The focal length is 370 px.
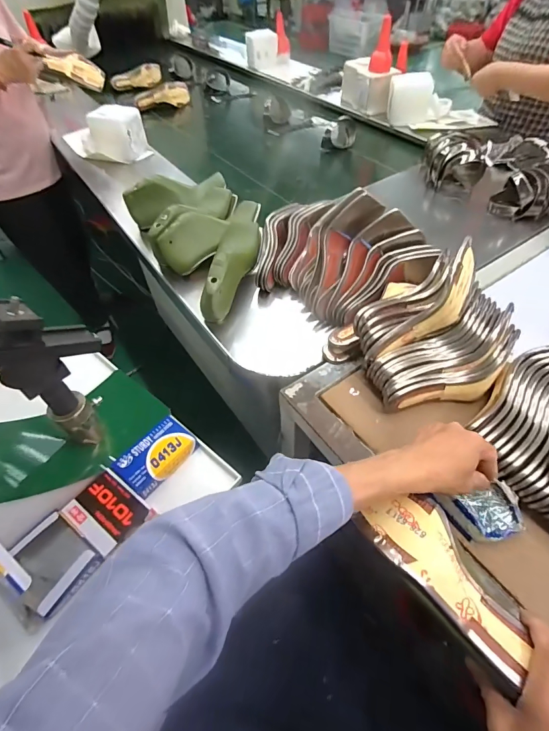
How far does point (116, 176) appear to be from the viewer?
1.080 meters

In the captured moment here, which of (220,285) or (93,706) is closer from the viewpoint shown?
(93,706)

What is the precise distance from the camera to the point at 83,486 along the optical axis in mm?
537

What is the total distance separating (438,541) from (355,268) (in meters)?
0.469

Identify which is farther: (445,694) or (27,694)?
(445,694)

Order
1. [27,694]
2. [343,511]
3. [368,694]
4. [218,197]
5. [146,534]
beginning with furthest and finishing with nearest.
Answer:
[218,197] → [368,694] → [343,511] → [146,534] → [27,694]

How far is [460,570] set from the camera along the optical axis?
32.9 cm

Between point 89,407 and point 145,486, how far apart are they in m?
0.150

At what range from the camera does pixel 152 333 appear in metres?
1.670

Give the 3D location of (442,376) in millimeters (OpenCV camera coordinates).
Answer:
(231, 15, 505)

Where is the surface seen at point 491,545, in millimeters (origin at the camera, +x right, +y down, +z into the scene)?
(246, 204, 412)

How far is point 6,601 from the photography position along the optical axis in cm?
48.8

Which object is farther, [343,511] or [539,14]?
[539,14]

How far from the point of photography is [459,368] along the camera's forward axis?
0.509 m

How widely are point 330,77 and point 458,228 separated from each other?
906mm

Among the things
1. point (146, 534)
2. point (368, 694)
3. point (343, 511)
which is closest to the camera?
point (146, 534)

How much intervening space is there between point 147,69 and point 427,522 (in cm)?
204.3

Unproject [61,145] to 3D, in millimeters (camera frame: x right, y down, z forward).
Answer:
(-705, -729, 1231)

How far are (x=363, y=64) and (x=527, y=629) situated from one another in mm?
1553

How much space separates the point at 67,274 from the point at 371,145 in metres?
1.241

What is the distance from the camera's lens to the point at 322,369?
1.942 feet

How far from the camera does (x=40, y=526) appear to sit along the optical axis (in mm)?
495

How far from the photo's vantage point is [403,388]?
50.6 cm
